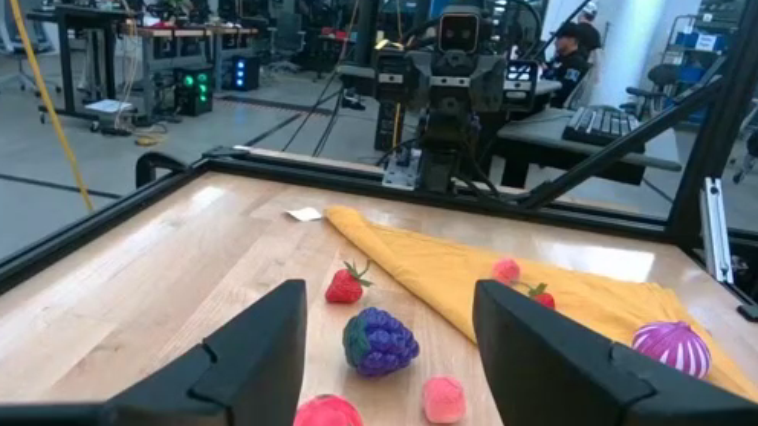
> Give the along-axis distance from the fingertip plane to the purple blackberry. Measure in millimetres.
Approx. 205 mm.
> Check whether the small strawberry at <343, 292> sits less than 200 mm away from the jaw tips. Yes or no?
No.
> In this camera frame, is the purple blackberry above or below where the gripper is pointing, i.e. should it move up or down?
Move down in the image.
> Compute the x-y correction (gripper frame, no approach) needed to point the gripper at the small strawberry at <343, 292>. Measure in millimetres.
The sideways and vertical offset from the gripper's axis to the small strawberry at <343, 292> is 17 mm left and 167 mm down.
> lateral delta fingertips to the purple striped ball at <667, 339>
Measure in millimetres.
Should be 245 mm right.
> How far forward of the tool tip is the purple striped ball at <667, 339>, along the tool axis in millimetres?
Something like 242 mm.
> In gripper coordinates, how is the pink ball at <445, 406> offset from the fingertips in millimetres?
54 mm right, 176 mm down and 172 mm forward to reach the pink ball at <445, 406>.
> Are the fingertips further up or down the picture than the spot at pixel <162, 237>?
In the picture, the fingertips appear further down.
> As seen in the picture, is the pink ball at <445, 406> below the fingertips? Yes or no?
Yes.
